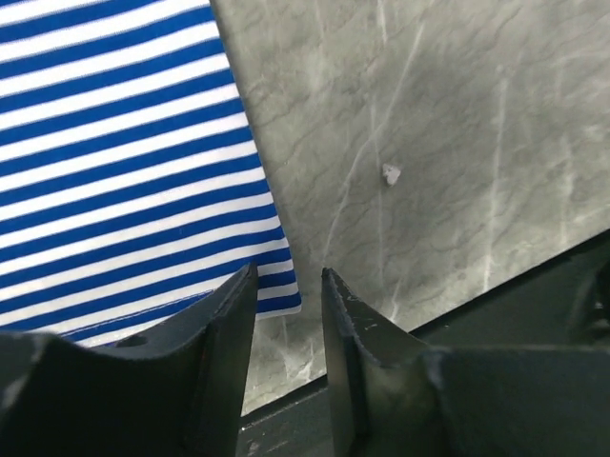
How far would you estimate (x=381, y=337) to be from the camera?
81 mm

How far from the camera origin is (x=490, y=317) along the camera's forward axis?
17.7 cm

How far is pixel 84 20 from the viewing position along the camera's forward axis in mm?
119

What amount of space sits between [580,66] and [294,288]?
14.7 centimetres

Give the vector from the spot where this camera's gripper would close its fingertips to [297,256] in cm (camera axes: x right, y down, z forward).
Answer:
(0.4, -0.7, 0.6)

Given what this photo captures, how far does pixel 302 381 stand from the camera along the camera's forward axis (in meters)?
0.174

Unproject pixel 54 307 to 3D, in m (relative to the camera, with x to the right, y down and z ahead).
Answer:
(-0.098, 0.031, 0.146)

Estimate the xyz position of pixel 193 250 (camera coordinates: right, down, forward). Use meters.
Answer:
(-0.043, 0.008, 0.147)

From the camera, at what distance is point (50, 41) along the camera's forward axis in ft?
0.392

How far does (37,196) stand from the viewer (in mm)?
133

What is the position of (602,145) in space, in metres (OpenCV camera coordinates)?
(0.130, -0.037, 0.160)

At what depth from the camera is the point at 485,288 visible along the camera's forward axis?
17.3cm

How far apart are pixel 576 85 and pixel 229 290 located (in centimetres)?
15.9

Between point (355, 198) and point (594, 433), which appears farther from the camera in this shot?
point (355, 198)

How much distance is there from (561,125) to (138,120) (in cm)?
16.8

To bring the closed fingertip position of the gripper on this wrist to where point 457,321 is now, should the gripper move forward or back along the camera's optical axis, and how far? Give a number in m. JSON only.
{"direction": "forward", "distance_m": 0.026}

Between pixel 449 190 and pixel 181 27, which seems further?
pixel 449 190

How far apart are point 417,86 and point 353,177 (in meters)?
0.042

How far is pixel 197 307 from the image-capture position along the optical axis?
99 mm

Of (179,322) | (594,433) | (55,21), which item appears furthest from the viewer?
(55,21)

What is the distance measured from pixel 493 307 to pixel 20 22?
21.4 cm

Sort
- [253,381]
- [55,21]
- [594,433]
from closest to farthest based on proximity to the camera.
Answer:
[594,433] → [55,21] → [253,381]

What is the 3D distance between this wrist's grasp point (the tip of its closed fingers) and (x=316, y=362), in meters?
0.050

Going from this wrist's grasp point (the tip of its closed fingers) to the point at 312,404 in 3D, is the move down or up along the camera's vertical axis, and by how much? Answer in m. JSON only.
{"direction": "down", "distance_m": 0.065}

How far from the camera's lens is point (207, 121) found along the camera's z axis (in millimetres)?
132

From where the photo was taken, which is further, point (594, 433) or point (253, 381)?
point (253, 381)

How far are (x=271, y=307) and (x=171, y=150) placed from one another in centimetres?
7.5
